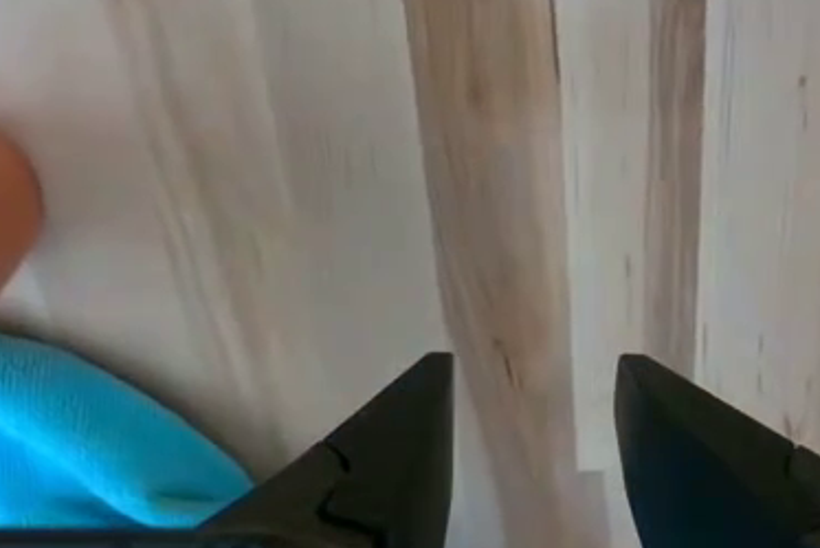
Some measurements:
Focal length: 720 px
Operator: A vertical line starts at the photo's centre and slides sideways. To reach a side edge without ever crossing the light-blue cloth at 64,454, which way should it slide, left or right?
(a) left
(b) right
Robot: b
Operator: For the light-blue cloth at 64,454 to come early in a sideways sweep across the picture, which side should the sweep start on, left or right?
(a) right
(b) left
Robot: b
